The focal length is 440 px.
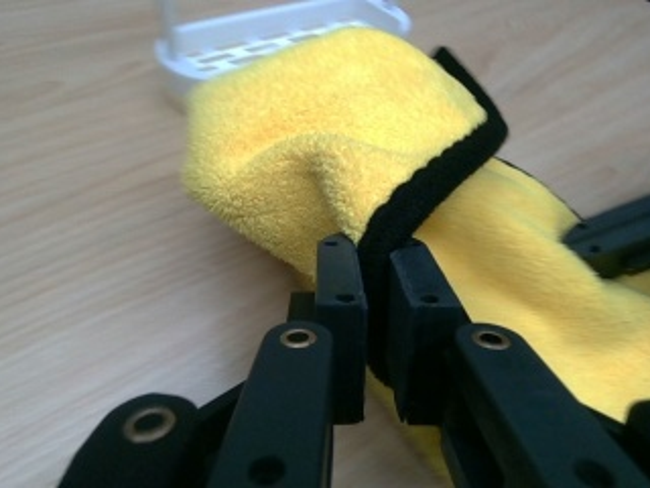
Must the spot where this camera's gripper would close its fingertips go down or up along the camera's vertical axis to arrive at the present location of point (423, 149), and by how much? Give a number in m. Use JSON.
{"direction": "up", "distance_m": 0.035}

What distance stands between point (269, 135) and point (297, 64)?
0.039m

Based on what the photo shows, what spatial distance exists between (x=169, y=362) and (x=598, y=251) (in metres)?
0.160

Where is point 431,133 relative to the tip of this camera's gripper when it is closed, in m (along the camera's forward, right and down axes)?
(0.023, 0.023, -0.042)

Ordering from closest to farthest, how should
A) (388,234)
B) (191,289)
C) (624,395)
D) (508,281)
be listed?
(388,234) → (624,395) → (508,281) → (191,289)

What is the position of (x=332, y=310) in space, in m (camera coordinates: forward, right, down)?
(0.077, 0.001, 0.012)

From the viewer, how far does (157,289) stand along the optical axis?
17.3cm

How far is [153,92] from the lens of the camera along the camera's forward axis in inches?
10.19

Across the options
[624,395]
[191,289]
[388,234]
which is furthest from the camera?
[191,289]

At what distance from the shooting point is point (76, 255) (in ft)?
0.594

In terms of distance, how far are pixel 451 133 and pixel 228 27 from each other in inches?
7.61

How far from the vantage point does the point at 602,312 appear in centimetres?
13.9

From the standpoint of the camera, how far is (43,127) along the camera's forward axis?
23.1cm

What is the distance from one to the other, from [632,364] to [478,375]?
103 mm

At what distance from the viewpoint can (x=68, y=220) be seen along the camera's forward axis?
0.192m

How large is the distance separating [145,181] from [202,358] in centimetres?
9.8

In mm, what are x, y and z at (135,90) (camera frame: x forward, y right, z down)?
(259, -112, -91)

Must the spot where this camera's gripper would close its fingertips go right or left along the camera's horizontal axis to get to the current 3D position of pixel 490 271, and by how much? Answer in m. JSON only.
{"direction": "right", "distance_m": 0.047}

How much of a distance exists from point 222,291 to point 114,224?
0.199ft

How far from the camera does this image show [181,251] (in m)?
0.186

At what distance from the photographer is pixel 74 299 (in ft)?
0.551

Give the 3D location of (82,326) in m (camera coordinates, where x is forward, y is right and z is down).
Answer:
(0.161, -0.089, 0.030)

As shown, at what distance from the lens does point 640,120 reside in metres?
0.282

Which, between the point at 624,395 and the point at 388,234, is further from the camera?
the point at 624,395

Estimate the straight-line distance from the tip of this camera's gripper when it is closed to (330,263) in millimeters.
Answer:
23

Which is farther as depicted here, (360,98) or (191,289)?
(191,289)

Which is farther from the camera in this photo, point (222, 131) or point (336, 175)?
point (222, 131)
